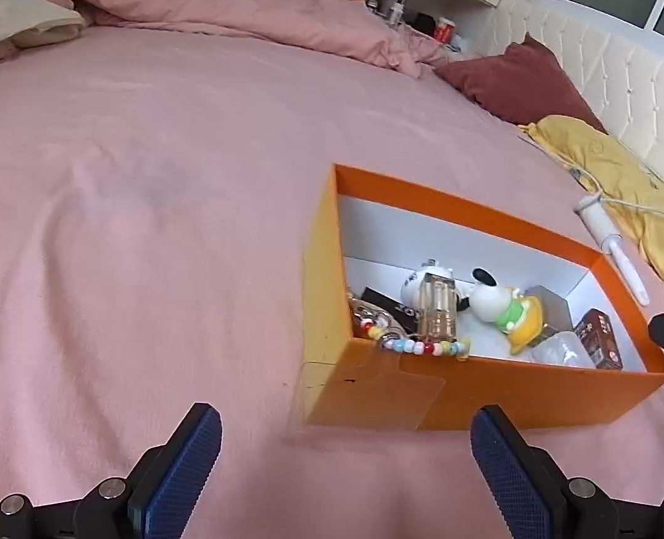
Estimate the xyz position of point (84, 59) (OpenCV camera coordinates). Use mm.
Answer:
(-394, -348, 451)

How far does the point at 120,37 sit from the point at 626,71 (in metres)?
1.36

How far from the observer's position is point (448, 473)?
159 millimetres

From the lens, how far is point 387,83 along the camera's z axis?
741mm

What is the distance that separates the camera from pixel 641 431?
0.701 ft

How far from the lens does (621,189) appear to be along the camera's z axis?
599mm

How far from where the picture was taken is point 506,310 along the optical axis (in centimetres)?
23.0

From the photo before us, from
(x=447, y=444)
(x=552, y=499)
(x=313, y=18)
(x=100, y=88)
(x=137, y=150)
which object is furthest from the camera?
(x=313, y=18)

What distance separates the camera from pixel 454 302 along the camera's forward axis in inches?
7.88

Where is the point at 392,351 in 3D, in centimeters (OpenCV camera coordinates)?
(2.1, 2.8, 12.9)

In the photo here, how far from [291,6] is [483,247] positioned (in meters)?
0.88

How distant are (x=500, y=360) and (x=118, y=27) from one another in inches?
39.56

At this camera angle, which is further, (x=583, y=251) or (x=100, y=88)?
(x=100, y=88)

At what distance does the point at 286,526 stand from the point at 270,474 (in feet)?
0.07

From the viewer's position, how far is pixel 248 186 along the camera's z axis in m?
0.29

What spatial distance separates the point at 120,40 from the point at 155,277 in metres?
0.68

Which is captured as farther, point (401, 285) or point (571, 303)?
point (571, 303)

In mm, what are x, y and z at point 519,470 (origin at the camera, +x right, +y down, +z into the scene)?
(43, 45, 71)

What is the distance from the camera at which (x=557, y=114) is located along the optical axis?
2.668ft

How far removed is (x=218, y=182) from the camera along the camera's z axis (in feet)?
0.92

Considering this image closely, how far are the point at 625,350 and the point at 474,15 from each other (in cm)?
183.2

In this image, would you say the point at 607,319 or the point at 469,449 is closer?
the point at 469,449

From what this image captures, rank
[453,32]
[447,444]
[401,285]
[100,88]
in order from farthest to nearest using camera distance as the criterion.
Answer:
[453,32] → [100,88] → [401,285] → [447,444]
